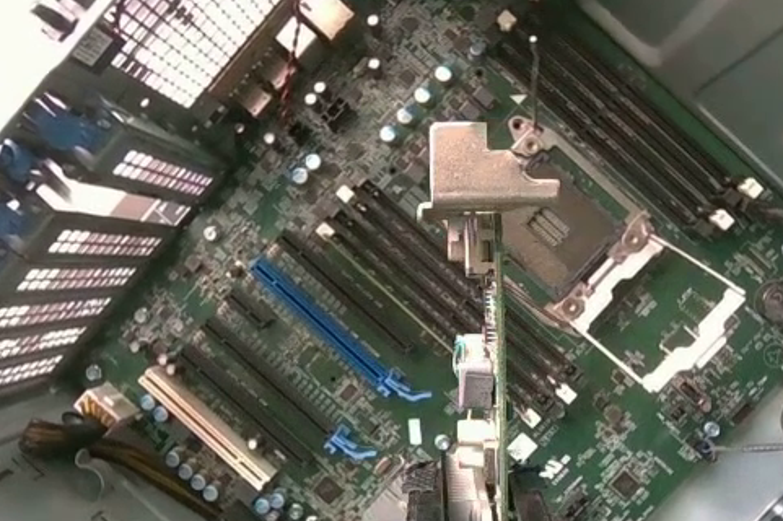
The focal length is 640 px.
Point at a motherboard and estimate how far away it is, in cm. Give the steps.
Pixel: (306, 310)
Opposite edges: (256, 513), (651, 80)
Size in the image = √((651 − 256)² + (513 − 80)²) = 586 px
True size ≈ 30.5 cm
Distance from the camera = focal length × true size ÷ size in the image = 640 × 30.5 ÷ 586 = 33.3 cm
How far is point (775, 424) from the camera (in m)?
0.337
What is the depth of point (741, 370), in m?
0.331
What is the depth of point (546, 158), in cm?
32.6
